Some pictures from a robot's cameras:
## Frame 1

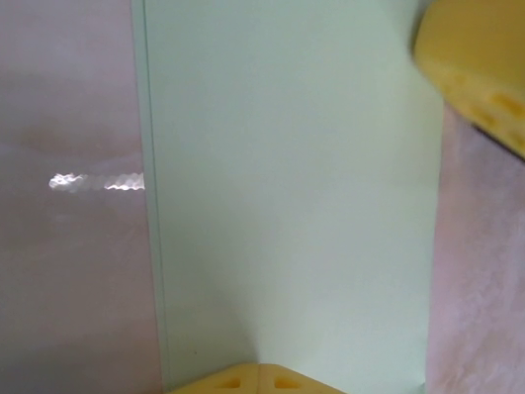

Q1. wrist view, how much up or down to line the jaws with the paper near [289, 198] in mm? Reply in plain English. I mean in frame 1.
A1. Target offset 43 millimetres up.

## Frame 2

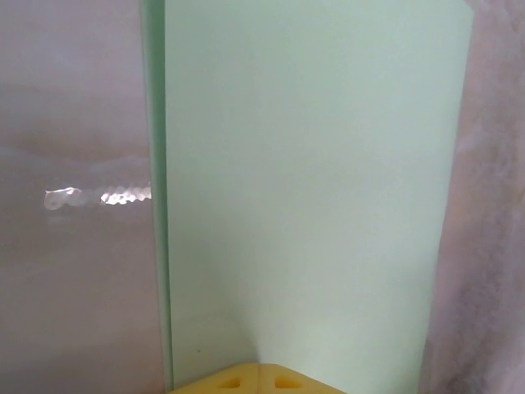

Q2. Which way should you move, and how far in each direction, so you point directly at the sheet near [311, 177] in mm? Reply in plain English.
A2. Just 12 millimetres right and 46 millimetres up.

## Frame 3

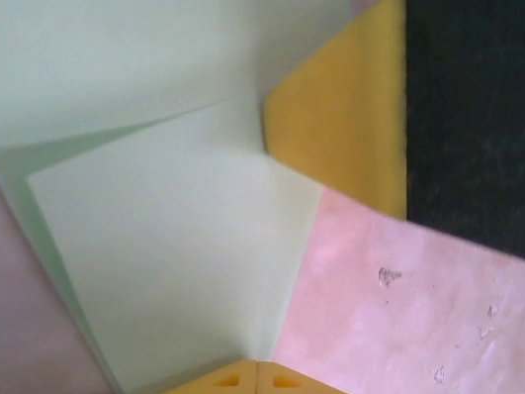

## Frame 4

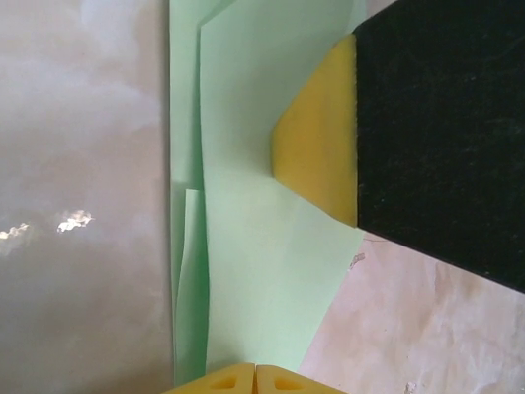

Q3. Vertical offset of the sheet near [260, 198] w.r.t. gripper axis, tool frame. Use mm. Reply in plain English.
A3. Shift 33 millimetres up to line up.

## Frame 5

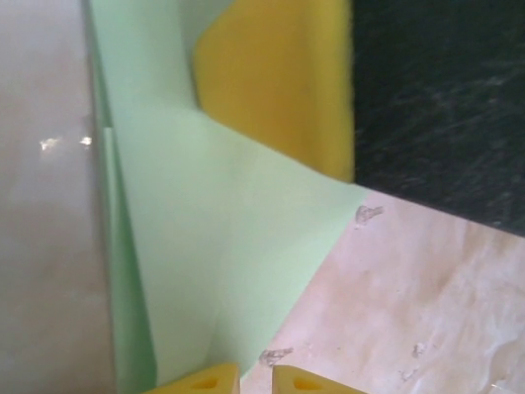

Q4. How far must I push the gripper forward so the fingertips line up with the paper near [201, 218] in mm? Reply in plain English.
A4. Close to 12 millimetres.

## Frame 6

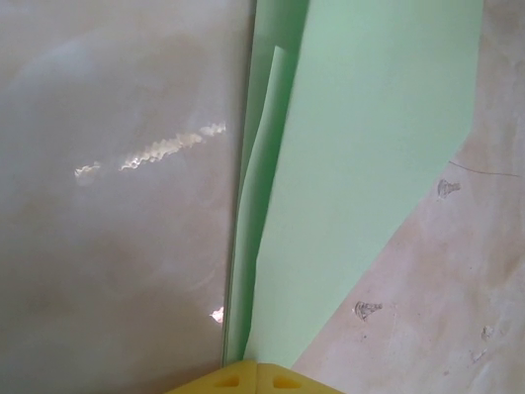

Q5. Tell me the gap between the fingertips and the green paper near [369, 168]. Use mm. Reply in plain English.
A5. About 65 millimetres from the green paper near [369, 168].

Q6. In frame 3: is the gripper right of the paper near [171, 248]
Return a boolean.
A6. True

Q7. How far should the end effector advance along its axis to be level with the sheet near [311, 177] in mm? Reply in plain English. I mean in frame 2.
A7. The sheet near [311, 177] is 16 millimetres ahead.

